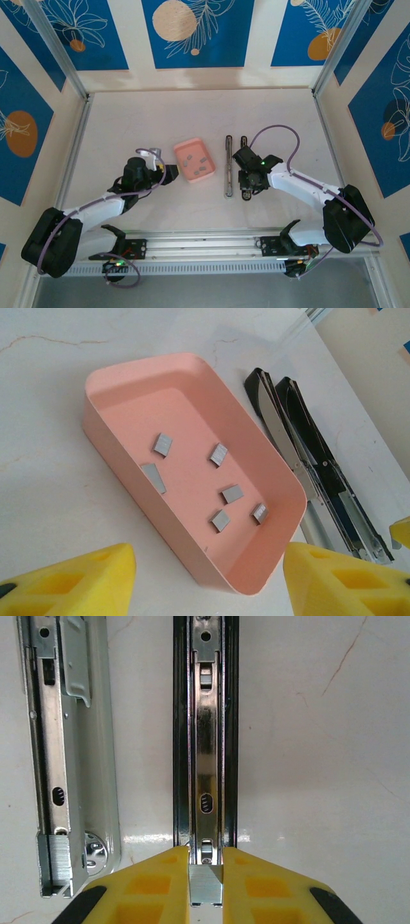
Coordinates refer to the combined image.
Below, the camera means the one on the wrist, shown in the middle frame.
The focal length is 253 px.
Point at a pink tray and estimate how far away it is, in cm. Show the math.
Location: (102, 436)
Edge pixels: (120, 364), (275, 568)
Span in the image = √((275 - 120)² + (568 - 364)²) = 256 px
Real span ≈ 18.0 cm
Distance = focal length · real span / span in the image = 253 · 18.0 / 256 = 17.8 cm
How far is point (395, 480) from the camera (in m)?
0.522
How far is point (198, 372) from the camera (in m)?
0.245
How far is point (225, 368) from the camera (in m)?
0.338
